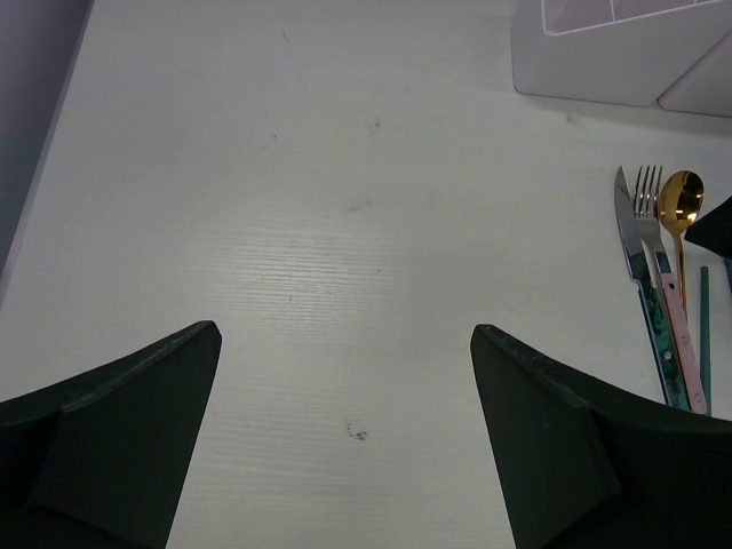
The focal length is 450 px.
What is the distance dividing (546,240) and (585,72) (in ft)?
0.529

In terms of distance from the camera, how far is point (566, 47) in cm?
37.8

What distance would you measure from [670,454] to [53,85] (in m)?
0.558

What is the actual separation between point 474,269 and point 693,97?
28.1 centimetres

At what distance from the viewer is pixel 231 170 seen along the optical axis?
0.389 meters

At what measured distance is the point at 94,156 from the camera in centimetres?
38.6

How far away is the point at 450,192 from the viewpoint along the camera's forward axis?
1.297 feet

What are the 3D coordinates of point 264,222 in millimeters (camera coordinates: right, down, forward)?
(-81, -50, 376)

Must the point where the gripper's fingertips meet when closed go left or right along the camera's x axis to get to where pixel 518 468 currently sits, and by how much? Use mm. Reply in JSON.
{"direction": "right", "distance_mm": 44}

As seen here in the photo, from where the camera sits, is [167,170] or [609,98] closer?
[167,170]

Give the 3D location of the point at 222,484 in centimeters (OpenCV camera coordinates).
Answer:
(-9.8, 14.4, 31.4)

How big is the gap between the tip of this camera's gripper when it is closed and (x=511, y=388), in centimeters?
5.9

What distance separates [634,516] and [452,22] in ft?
1.630

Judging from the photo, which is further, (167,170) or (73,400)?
(167,170)

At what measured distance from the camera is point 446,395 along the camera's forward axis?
0.342m

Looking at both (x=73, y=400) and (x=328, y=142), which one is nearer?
(x=73, y=400)

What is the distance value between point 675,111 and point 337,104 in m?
0.335

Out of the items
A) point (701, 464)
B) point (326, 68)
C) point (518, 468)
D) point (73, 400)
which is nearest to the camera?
point (701, 464)

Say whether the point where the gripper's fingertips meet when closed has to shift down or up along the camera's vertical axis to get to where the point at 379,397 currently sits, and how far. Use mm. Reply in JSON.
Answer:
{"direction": "down", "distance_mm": 71}

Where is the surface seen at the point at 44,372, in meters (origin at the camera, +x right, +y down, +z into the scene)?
(-0.236, 0.068, 0.330)

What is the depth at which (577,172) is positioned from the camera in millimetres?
410

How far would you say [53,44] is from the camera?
1.462ft

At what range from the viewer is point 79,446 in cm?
7.7

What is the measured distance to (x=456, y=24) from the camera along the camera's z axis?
1.493ft

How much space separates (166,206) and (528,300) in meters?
0.313

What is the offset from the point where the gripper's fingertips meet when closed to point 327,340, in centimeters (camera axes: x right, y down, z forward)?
(-2.0, 2.9, 20.0)

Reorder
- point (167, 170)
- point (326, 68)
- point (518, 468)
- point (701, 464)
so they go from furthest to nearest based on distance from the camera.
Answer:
point (326, 68), point (167, 170), point (518, 468), point (701, 464)
